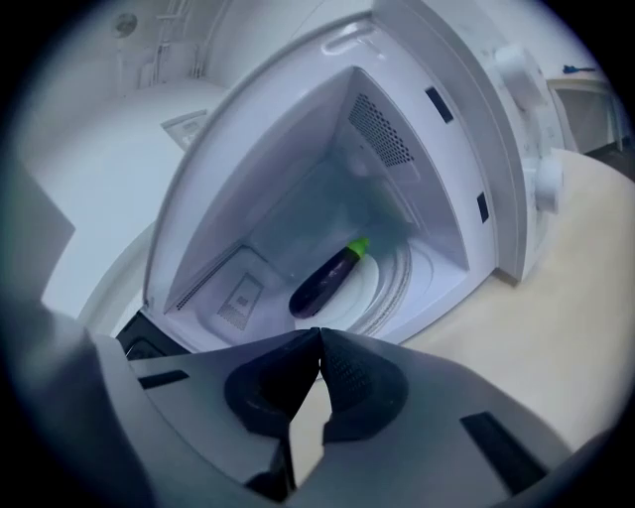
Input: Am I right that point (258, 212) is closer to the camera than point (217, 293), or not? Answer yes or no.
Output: No
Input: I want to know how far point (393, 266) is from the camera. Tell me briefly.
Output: Estimated at 7.9 inches.
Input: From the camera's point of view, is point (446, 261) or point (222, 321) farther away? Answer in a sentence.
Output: The farther one is point (222, 321).
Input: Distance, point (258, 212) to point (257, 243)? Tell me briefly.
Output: About 3.3 inches.
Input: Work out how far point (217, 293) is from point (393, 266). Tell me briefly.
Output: approx 11.1 inches
